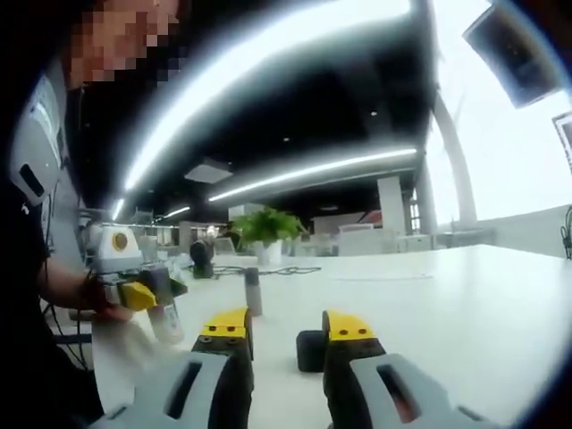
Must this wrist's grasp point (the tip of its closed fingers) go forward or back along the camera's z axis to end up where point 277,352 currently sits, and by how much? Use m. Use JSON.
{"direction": "forward", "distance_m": 0.045}

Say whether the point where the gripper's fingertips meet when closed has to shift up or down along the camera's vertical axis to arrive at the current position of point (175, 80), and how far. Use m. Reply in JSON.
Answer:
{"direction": "up", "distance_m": 1.691}

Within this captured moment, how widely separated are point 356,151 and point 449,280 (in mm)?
3773

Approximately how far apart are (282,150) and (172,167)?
244.2cm

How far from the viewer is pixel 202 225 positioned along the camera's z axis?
4897mm

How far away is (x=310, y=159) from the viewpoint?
3.890 meters

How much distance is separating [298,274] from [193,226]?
5.080 metres

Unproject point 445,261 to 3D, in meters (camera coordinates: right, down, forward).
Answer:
(0.550, 0.147, 0.520)

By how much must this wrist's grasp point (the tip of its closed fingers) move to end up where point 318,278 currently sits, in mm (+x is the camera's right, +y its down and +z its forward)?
(64, 130, 463)

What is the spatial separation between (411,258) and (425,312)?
607mm

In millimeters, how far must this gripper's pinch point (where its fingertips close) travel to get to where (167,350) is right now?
185

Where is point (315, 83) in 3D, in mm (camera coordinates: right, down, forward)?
(255, -1714, 1889)

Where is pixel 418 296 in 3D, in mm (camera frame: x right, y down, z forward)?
(236, 144, 285)

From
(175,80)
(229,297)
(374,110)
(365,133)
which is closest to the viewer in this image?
(229,297)

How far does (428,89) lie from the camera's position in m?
1.707

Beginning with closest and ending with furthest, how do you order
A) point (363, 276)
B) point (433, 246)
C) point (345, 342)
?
point (345, 342) < point (363, 276) < point (433, 246)

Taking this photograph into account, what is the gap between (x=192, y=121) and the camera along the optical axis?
7.433ft

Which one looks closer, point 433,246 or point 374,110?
point 433,246

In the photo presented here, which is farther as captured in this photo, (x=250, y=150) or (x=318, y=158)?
(x=318, y=158)

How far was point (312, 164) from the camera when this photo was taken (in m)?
4.107

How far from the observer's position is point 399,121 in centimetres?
257.0

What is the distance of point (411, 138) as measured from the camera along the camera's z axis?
3.062 m

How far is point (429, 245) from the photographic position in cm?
215.8

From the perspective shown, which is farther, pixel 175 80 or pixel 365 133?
pixel 365 133

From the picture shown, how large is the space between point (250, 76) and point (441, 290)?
2.449 m

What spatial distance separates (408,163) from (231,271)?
16.136 feet

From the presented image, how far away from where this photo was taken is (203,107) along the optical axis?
2041mm
